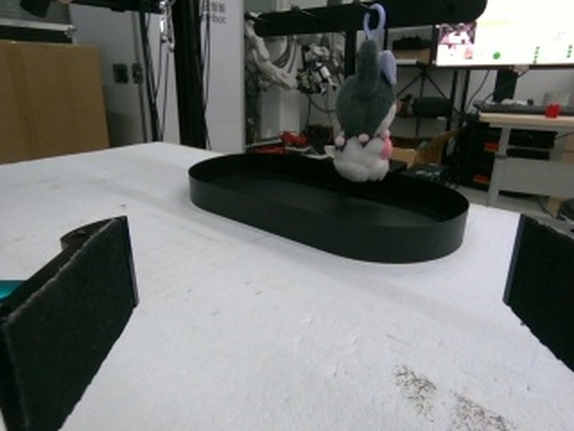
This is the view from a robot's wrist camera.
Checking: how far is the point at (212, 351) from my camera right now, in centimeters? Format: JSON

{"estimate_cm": 20}

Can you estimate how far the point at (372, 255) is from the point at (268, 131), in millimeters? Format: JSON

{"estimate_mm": 3107}

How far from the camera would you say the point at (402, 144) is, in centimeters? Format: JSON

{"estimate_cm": 270}

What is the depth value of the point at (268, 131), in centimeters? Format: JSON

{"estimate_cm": 330}

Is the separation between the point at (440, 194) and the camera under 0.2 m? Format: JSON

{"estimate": false}

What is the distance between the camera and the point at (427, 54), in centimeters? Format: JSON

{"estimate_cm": 289}

